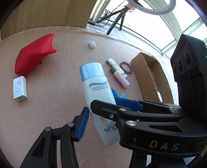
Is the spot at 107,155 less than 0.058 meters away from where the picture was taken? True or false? false
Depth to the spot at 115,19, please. 0.305 meters
